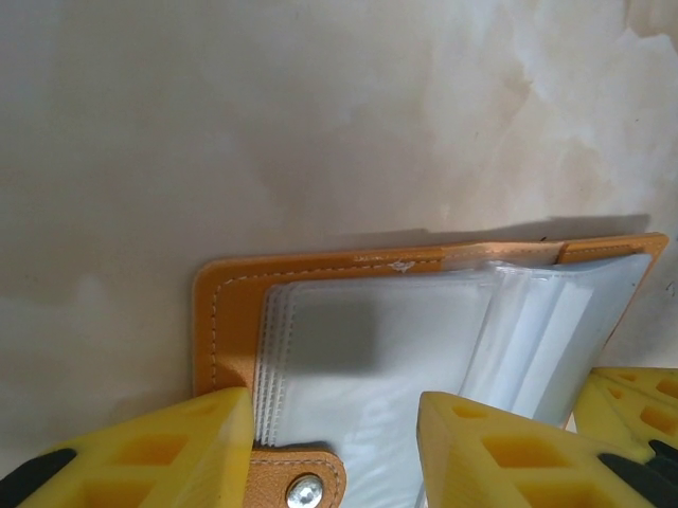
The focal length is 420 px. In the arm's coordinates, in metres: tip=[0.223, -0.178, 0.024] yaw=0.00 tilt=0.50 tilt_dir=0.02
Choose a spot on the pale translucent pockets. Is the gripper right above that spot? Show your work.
Pale translucent pockets: pixel (370, 349)
Going straight down, the gripper lands at: (322, 391)
Gap right in the picture ≈ 0.012 m
Gap up in the picture ≈ 0.009 m
Picture right, in the arm's axes = (cos(yaw), sin(yaw)) = (cos(0.00), sin(0.00)) = (1.000, 0.000)
Picture up, in the arm's axes = (-sin(yaw), cos(yaw)) = (0.000, 1.000)
Move = gap right * picture right + gap up * picture up = 0.012 * (1.000, 0.000) + 0.009 * (0.000, 1.000) = (0.012, 0.009) m
Goal = tip + move = (0.223, -0.178) + (0.012, 0.009) = (0.235, -0.169) m
Distance to move = sqrt(0.012^2 + 0.009^2) = 0.015 m
Lined up (within 0.02 m)? 0.015 < 0.02, so yes
